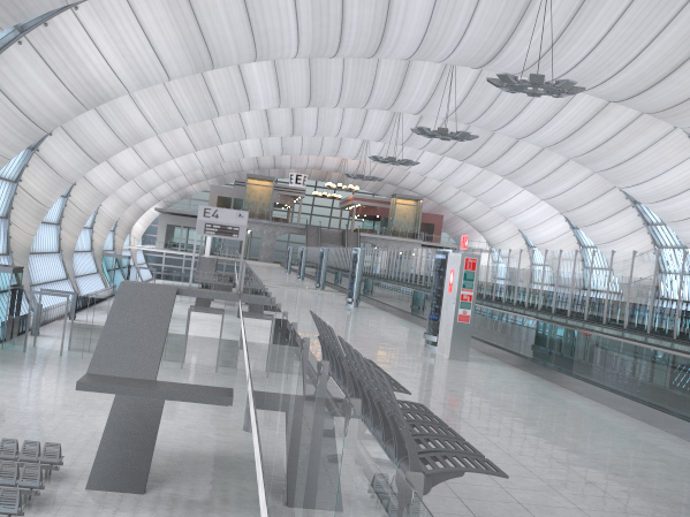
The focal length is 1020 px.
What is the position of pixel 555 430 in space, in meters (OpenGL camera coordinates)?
(2.15, -1.75, -10.35)

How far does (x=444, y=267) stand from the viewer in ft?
62.1

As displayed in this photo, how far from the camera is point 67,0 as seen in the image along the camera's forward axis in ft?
101

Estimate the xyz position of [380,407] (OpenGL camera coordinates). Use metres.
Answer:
(0.22, -0.89, -6.14)

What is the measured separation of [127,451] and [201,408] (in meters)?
12.7

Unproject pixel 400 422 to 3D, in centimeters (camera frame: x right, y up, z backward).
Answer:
(30, -89, -554)

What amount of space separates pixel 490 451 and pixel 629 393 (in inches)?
185

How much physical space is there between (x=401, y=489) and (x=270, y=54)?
47.9 metres

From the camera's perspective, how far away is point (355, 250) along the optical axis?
32.7 m

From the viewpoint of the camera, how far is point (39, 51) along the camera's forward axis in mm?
42525

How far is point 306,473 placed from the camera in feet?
12.7

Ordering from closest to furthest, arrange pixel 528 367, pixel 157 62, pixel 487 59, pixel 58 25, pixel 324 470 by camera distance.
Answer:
pixel 324 470
pixel 528 367
pixel 58 25
pixel 157 62
pixel 487 59

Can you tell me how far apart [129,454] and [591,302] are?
557 inches

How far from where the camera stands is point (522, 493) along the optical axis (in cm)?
706

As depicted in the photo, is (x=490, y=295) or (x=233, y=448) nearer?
(x=490, y=295)

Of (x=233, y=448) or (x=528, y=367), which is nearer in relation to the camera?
(x=528, y=367)

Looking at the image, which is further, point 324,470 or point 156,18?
point 156,18

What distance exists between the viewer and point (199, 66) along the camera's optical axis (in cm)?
4795

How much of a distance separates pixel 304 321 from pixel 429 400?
435 inches

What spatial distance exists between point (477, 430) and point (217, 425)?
27940 mm

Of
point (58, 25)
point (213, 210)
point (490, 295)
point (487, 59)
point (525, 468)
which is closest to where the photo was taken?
point (525, 468)

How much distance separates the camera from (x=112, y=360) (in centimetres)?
2608

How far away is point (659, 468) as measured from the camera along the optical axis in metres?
8.78
